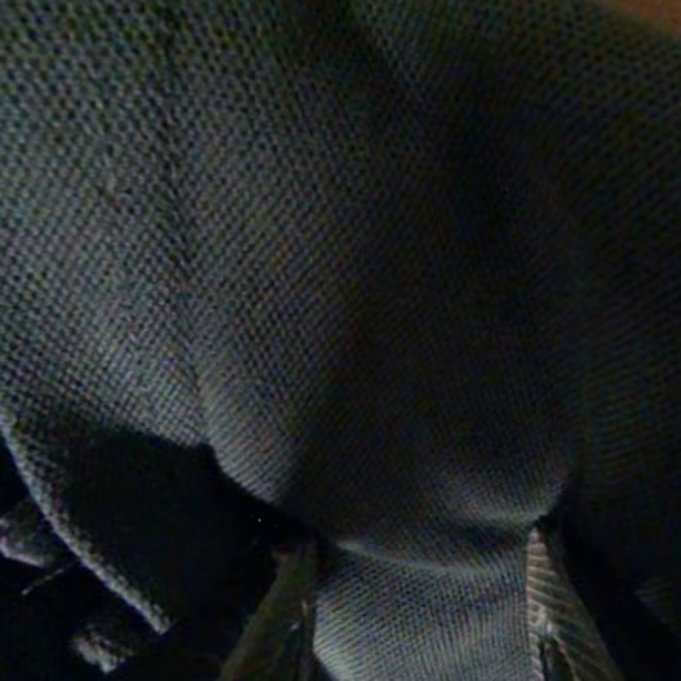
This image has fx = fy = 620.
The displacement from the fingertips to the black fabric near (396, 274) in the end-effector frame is 0.3cm to the left, 4.8cm up and 0.4cm back.
